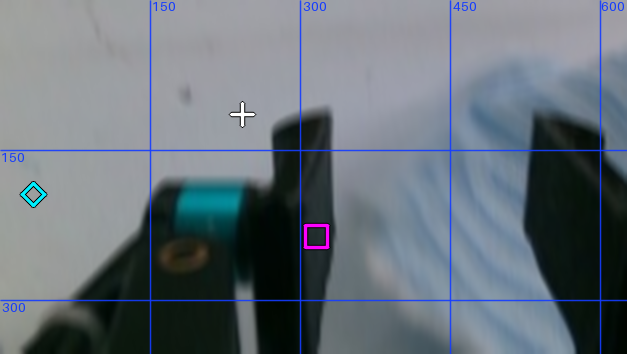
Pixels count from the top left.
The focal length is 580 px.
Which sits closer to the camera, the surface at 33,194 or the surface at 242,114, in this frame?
The surface at 33,194.

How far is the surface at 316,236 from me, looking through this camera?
0.085 m.

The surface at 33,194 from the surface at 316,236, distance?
0.126 m.

